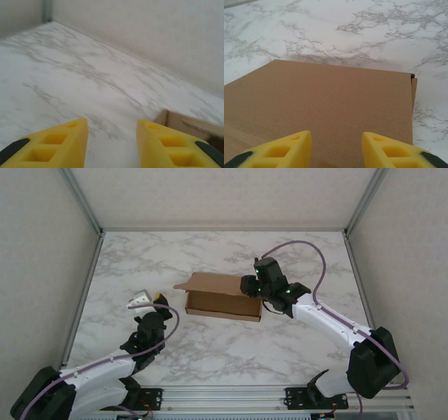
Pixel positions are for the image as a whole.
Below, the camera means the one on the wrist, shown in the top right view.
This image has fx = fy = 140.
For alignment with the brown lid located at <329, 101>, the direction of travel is left.
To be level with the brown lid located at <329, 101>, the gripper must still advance 0.084 m.
